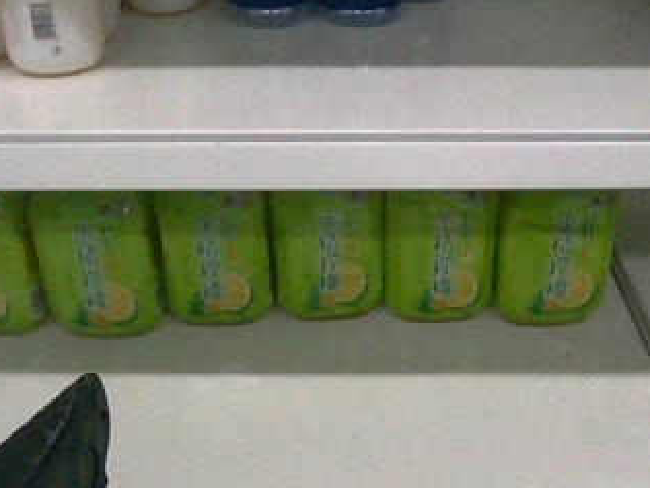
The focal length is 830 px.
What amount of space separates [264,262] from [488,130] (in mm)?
292

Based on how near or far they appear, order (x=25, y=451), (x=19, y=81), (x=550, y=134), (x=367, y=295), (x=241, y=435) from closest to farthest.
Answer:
(x=25, y=451)
(x=550, y=134)
(x=19, y=81)
(x=241, y=435)
(x=367, y=295)

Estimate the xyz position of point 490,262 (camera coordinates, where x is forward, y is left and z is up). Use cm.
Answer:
(72.1, -14.6, -1.6)

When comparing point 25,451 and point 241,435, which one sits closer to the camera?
point 25,451

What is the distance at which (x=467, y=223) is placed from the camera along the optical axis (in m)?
0.689

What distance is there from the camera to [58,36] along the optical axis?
550 mm

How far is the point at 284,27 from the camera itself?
65.9cm

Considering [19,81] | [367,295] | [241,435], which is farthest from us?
[367,295]

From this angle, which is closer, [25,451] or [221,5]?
[25,451]

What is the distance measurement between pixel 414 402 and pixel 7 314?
36.2cm

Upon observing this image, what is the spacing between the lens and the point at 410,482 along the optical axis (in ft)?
1.990

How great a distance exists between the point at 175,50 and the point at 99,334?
268 mm

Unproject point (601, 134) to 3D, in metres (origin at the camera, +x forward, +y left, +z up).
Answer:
(0.483, -0.166, 0.065)

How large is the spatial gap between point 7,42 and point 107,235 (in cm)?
18.2

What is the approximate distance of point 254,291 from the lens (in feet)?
2.401

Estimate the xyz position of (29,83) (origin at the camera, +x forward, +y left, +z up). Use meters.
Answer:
(0.561, 0.199, 0.109)

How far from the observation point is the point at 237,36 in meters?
0.645

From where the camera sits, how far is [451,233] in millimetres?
693

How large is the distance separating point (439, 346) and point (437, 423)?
0.293 ft

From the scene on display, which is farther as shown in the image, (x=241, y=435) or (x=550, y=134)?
(x=241, y=435)

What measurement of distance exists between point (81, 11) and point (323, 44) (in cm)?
17.7

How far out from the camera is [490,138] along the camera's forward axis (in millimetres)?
486

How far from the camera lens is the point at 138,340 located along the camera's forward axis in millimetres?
737
